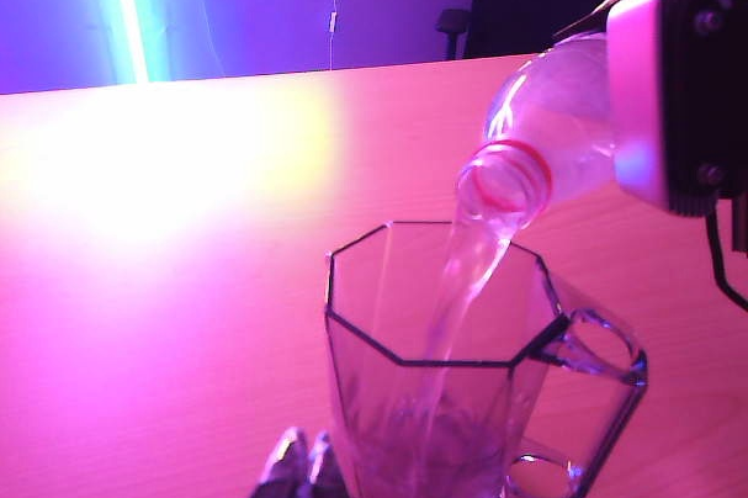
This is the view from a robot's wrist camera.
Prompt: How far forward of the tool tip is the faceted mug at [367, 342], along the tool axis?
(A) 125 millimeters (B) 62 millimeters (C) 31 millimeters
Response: B

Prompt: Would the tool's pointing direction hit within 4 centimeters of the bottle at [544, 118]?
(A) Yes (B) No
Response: B

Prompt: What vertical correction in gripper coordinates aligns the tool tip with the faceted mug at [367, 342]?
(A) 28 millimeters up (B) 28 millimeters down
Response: B

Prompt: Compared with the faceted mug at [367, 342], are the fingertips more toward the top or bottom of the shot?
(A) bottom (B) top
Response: A

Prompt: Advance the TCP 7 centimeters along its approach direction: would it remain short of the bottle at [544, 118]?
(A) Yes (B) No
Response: A

